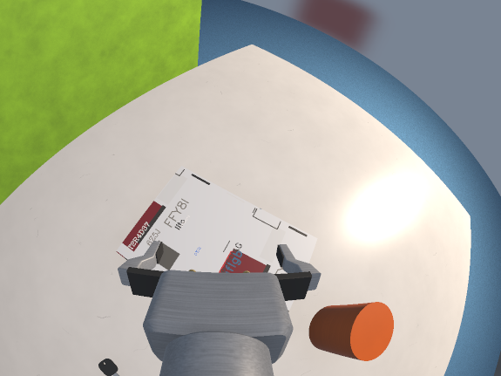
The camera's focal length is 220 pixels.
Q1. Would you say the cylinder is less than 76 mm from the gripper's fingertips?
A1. no

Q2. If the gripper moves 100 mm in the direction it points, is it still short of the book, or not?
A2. no

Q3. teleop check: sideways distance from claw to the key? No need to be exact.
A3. 119 mm to the left

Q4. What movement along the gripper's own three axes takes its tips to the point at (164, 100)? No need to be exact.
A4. 103 mm to the left / 146 mm up / 227 mm forward

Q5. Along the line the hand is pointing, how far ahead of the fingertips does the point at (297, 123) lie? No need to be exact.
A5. 226 mm

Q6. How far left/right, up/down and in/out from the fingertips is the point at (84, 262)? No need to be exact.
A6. 164 mm to the left / 46 mm down / 18 mm forward

